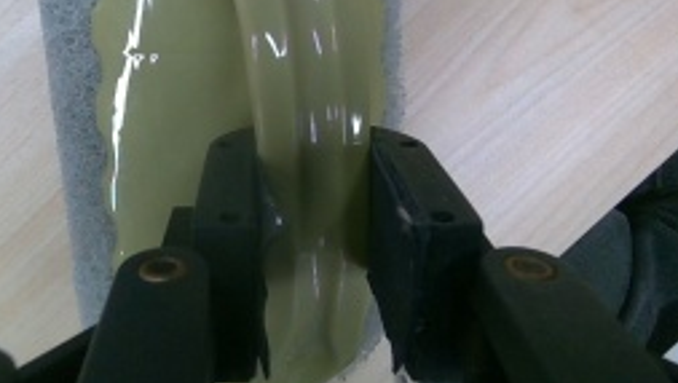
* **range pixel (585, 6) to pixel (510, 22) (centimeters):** 3
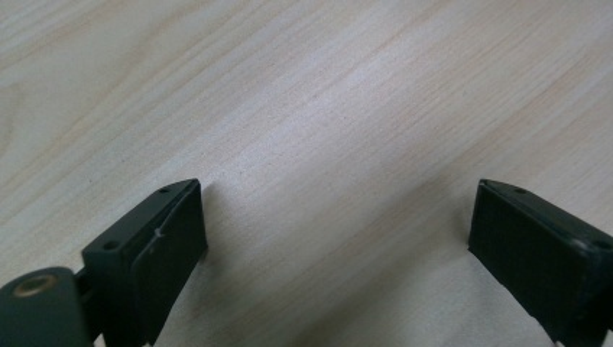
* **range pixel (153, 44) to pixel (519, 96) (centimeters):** 13
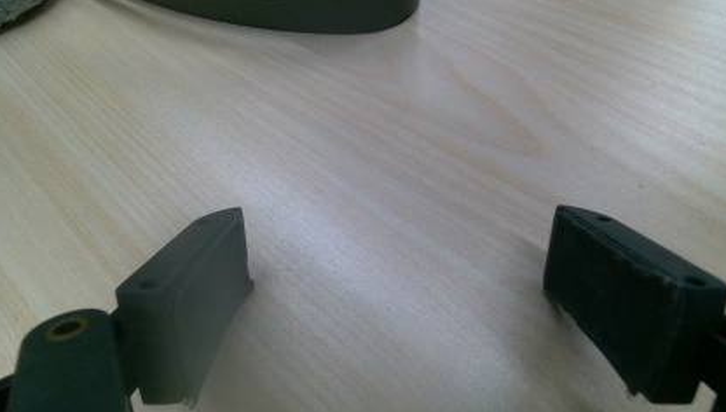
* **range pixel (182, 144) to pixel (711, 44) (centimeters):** 21
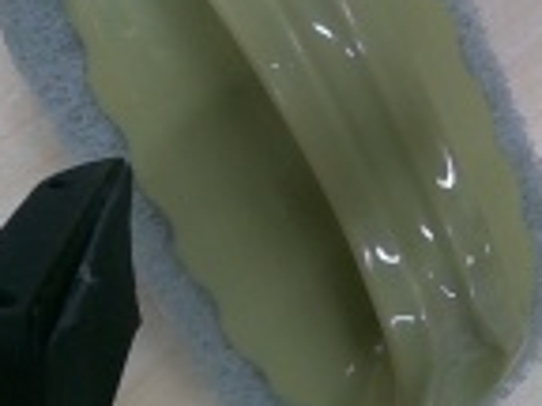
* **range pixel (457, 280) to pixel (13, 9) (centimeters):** 9
